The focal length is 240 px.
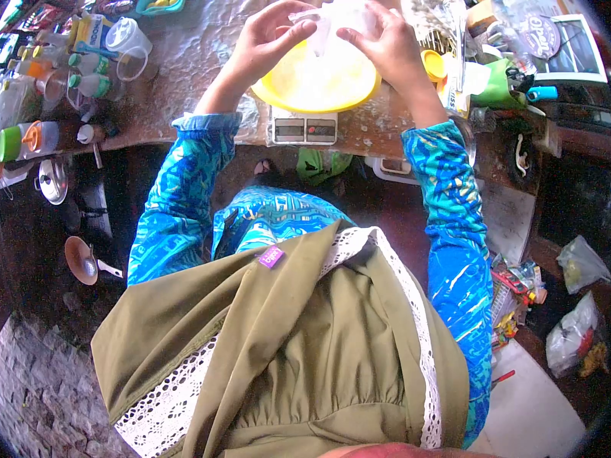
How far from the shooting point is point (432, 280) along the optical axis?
279mm

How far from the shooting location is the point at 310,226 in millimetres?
338

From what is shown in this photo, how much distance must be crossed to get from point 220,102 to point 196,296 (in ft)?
0.68

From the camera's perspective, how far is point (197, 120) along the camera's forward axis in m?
0.23

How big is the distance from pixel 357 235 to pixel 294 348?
5.54 inches

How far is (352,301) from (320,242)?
63 millimetres

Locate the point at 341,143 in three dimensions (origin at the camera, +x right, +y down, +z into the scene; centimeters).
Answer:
(9.1, -21.4, 56.0)

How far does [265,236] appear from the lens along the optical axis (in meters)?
0.28

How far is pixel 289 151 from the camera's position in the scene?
1178 millimetres

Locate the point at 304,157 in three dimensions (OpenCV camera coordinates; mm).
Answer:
(-3, -323, 1034)

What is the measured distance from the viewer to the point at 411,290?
203mm

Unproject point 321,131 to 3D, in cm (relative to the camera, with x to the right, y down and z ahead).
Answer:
(4.0, -23.3, 52.8)

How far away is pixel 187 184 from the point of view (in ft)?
0.87

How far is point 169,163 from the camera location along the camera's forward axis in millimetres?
252

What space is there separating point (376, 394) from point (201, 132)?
308 mm

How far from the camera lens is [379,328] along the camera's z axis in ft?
0.60

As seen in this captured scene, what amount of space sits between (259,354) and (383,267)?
0.490ft
